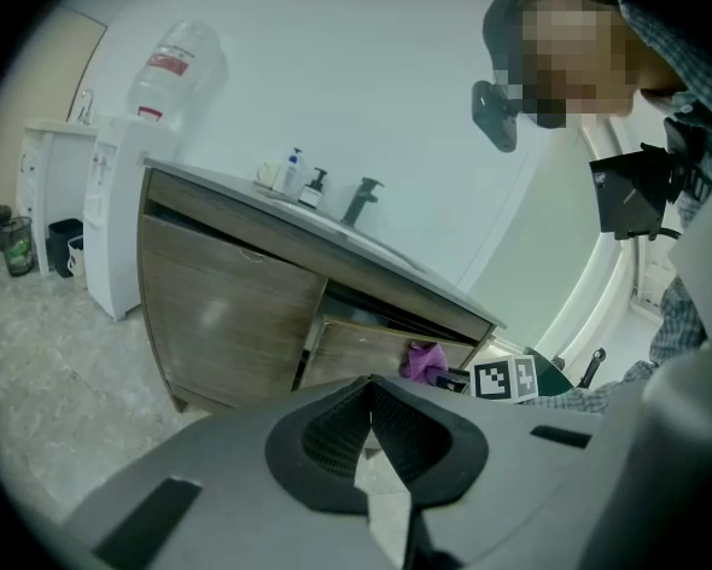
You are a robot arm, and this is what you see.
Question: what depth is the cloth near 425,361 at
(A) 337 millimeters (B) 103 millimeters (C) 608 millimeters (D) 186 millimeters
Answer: A

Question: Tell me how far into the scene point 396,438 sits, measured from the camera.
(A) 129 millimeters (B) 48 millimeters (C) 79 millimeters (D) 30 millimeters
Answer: C

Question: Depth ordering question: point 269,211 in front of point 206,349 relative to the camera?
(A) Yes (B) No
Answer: A

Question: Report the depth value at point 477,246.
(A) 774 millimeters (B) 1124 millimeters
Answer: A

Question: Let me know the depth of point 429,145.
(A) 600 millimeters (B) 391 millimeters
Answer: A

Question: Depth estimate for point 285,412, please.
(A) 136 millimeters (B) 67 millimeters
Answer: B

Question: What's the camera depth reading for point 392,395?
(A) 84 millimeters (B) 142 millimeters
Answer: A

